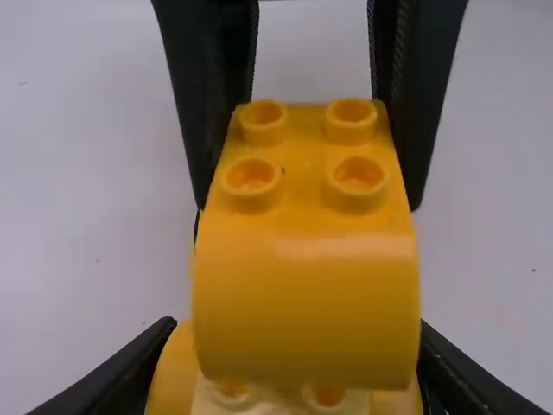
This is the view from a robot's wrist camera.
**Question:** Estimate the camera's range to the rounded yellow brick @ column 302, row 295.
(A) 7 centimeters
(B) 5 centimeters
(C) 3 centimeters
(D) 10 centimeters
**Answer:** (B) 5 centimeters

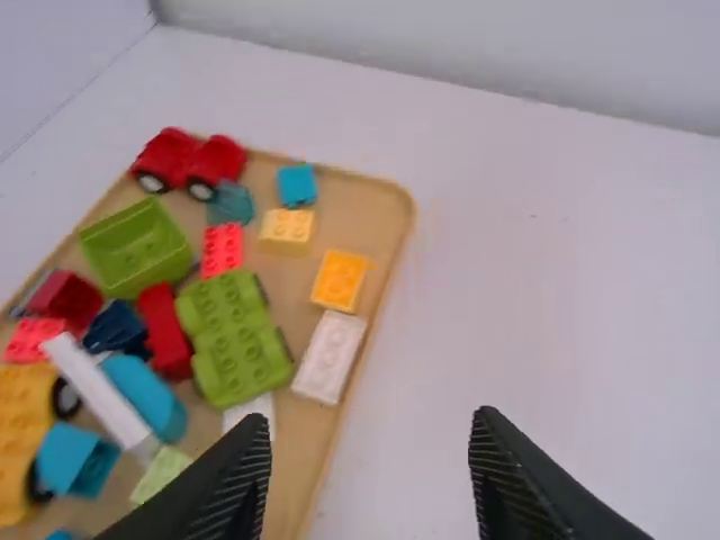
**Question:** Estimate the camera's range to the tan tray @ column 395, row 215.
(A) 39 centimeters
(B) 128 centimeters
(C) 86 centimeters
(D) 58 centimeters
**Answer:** (A) 39 centimeters

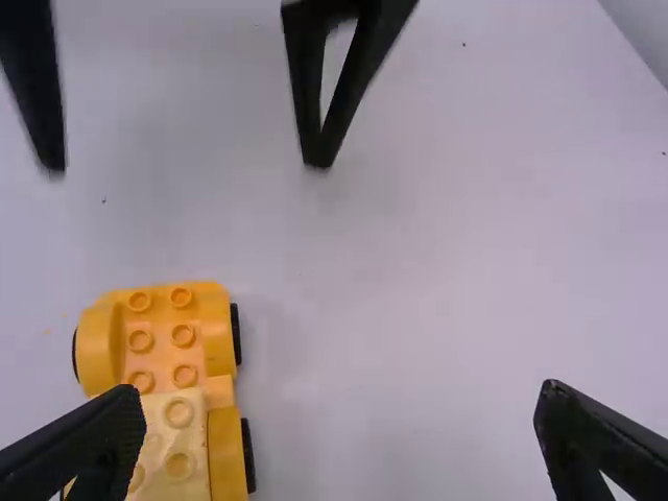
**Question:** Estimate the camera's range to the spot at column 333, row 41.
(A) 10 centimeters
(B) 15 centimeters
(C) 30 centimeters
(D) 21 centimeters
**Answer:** (C) 30 centimeters

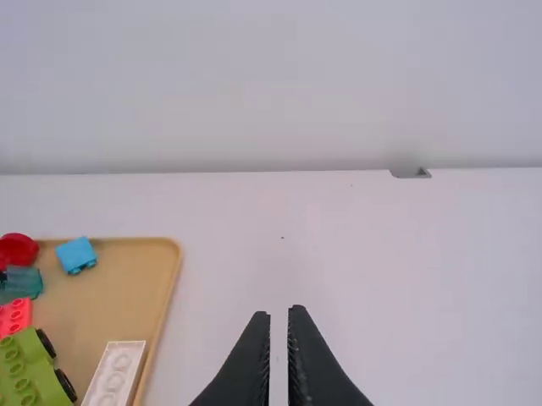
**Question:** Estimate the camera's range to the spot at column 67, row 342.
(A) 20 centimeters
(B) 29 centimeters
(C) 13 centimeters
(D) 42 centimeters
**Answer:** (B) 29 centimeters

